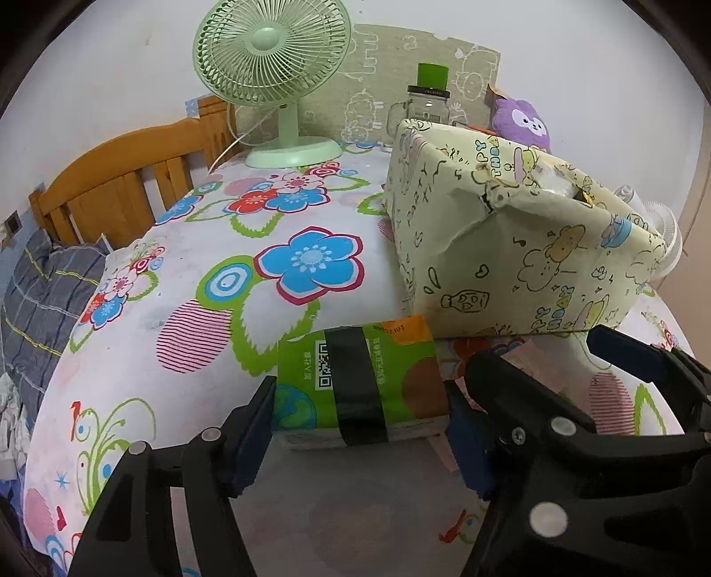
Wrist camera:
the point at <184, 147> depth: 44.2 centimetres
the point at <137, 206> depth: 53.1 centimetres
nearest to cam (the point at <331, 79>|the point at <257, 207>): the point at <257, 207>
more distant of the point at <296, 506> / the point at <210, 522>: the point at <296, 506>
